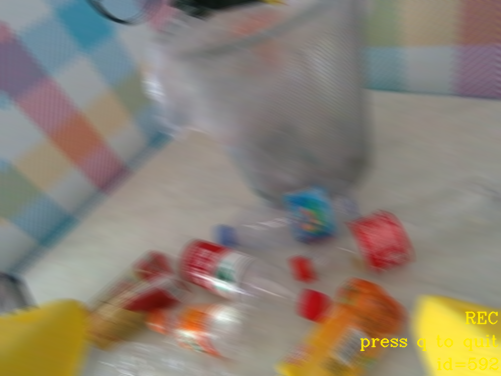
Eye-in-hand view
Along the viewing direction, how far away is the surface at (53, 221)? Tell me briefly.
Roughly 74.0cm.

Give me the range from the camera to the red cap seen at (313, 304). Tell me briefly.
Depth: 35.5cm.

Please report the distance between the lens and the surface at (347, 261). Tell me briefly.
It's about 38.6cm away.

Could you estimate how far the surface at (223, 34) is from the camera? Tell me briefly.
Roughly 30.6cm from the viewpoint.

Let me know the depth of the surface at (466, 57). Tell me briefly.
Estimated at 52.4cm.

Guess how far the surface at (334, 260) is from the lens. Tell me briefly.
Depth: 38.9cm.

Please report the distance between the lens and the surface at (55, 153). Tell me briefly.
Approximately 70.6cm.

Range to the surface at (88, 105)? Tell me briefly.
I'd say 73.0cm.

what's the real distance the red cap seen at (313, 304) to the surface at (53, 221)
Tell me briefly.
I'd say 64.9cm.

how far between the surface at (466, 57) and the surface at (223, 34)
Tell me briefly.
The distance is about 43.1cm.

